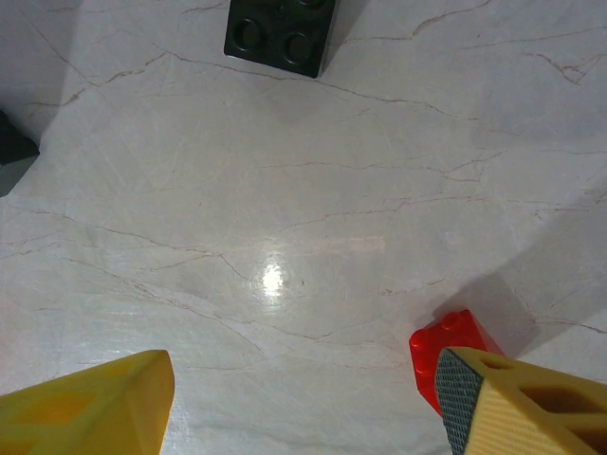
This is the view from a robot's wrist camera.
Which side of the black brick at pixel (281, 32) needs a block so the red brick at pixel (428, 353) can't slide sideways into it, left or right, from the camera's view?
right
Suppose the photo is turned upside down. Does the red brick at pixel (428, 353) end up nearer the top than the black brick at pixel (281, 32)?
yes
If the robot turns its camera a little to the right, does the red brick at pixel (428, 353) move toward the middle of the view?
yes
